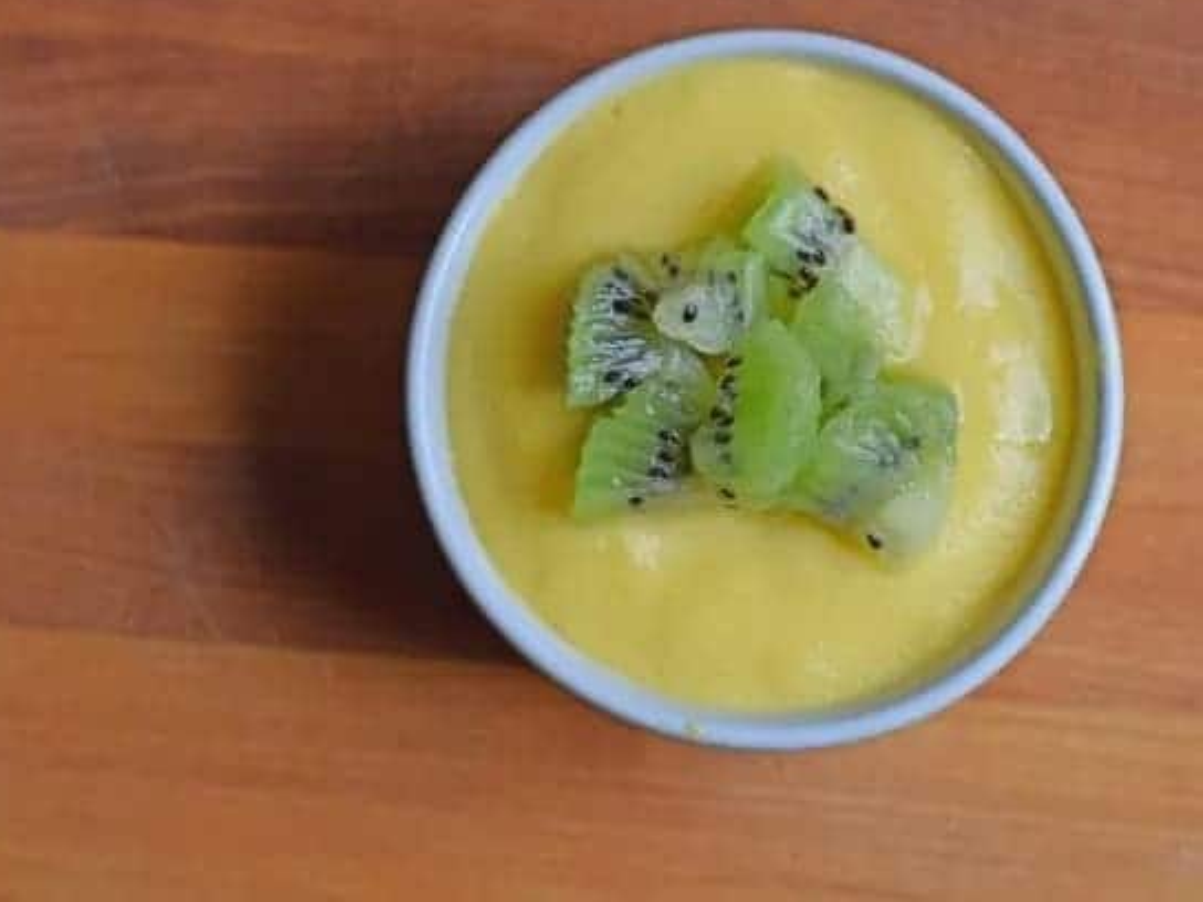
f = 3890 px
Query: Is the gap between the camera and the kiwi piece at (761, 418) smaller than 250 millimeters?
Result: no
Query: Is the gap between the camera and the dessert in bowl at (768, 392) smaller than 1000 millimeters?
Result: yes
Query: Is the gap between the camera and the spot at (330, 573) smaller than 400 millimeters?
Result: no
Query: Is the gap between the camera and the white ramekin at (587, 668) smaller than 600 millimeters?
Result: yes
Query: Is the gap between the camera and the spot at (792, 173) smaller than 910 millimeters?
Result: yes
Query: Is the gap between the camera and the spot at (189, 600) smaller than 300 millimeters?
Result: no
